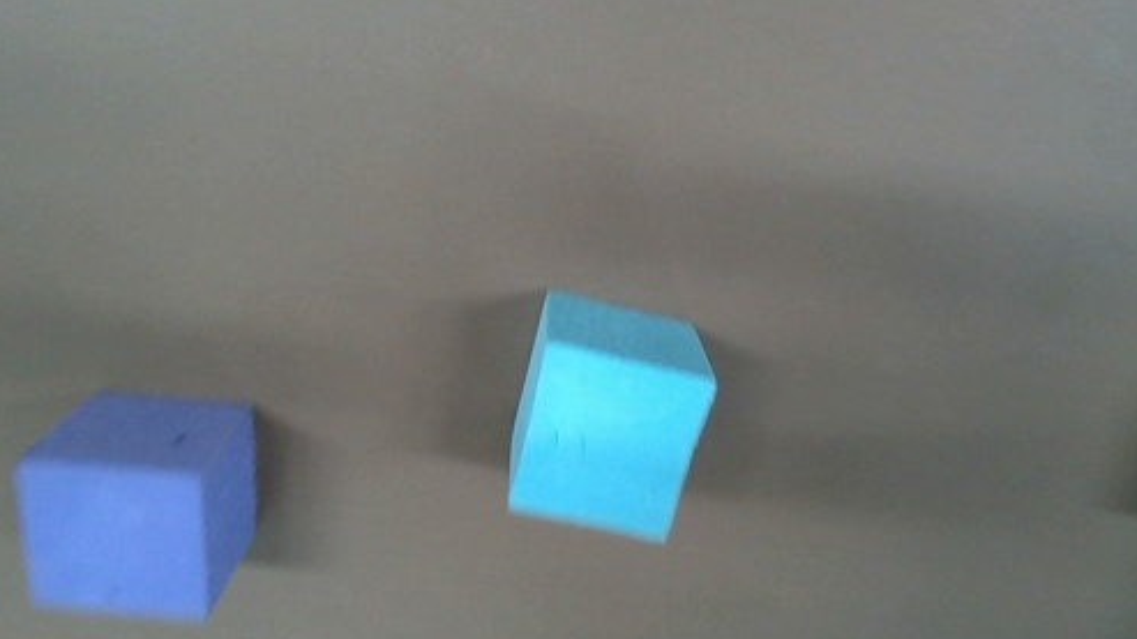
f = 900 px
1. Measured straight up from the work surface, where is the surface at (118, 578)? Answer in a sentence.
Relative to the work surface, the height of the surface at (118, 578) is 6 centimeters.
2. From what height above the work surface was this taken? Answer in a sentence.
The camera is 33 centimeters above the work surface.
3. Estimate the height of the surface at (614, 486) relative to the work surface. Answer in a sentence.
Relative to the work surface, the height of the surface at (614, 486) is 6 centimeters.
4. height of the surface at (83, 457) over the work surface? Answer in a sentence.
Measured up from the work surface, the surface at (83, 457) is at 5 centimeters.
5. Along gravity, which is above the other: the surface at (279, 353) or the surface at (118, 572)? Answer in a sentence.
The one that's higher is the surface at (118, 572).
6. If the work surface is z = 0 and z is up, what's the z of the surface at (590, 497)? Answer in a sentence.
The surface at (590, 497) is 6 centimeters above the work surface.
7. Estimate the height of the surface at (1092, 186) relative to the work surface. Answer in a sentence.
Measured up from the work surface, the surface at (1092, 186) is at 0 centimeters.
